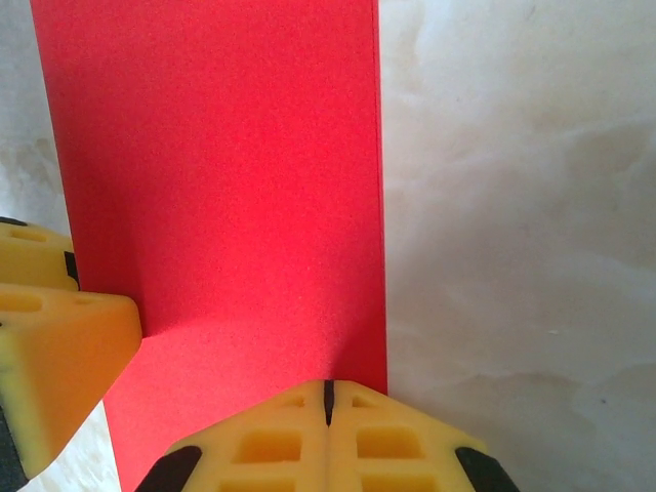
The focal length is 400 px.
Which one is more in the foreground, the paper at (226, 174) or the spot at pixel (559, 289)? the spot at pixel (559, 289)
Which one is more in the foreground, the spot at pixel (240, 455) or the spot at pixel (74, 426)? the spot at pixel (240, 455)
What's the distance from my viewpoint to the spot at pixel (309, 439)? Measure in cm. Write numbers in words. seven centimetres
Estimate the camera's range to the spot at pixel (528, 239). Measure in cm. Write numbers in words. seven centimetres
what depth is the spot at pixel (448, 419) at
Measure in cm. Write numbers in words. eight centimetres
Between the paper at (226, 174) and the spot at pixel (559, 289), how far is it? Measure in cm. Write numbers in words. seven centimetres
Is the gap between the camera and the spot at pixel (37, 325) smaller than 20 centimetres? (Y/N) Y
